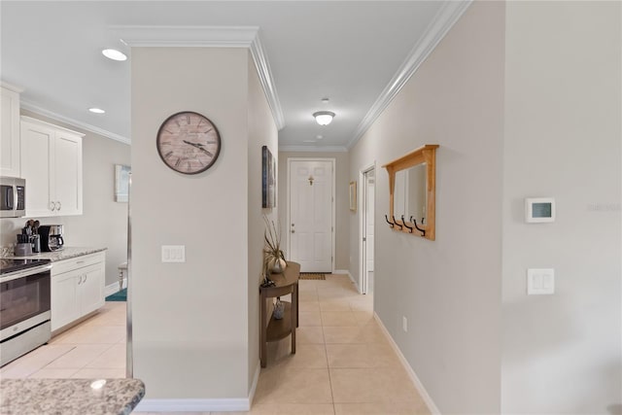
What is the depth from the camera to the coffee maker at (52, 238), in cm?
354.1
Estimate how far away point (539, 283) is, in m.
1.341
